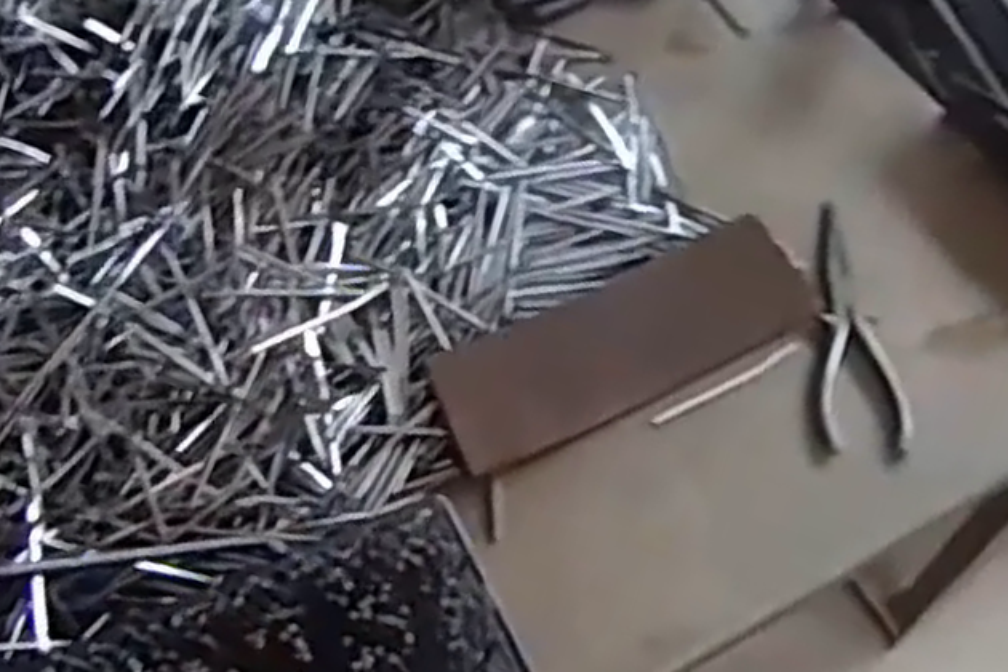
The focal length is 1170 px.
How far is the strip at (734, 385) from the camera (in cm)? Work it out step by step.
Opposite edges: (653, 425), (802, 343)
True span across the line of sight ~ 10.6 cm
Span in the image = sqrt((802 - 653)**2 + (425 - 343)**2) = 170 px
Depth = focal length * true span / span in the image = 1170 * 10.6 / 170 = 73.0 cm
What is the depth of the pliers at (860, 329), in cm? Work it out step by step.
Opposite edges: (833, 205), (833, 453)
True span across the line of sight ~ 15.6 cm
Span in the image = 453 - 205 = 248 px
Depth = focal length * true span / span in the image = 1170 * 15.6 / 248 = 73.6 cm
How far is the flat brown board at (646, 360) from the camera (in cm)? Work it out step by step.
Opposite edges: (447, 423), (795, 264)
True span across the line of sight ~ 23.9 cm
Span in the image = sqrt((795 - 447)**2 + (423 - 264)**2) = 383 px
Depth = focal length * true span / span in the image = 1170 * 23.9 / 383 = 73.0 cm
